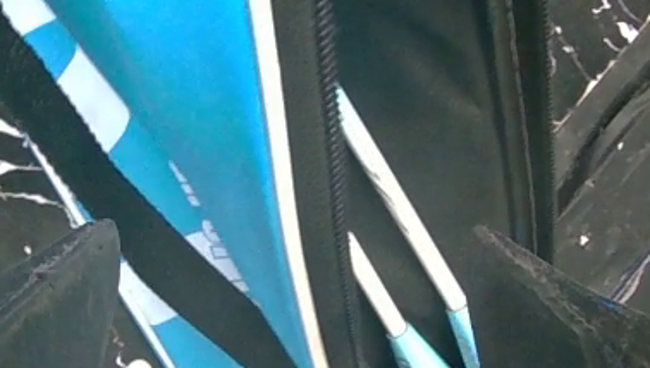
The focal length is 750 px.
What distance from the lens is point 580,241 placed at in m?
0.40

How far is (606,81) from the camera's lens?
1.251ft

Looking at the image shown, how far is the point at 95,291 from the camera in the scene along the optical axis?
5.37 inches

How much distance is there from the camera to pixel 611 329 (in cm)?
9.4

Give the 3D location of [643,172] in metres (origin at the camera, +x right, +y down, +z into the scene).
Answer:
(0.171, -0.006, 0.406)

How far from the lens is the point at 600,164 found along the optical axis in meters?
0.39

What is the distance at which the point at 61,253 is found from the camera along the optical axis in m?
0.12

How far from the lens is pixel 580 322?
0.10 m

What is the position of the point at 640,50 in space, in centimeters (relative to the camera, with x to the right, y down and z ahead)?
(16.3, -6.9, 38.7)

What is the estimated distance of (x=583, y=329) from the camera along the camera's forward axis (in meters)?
0.09

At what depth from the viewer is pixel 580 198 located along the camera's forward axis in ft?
1.29
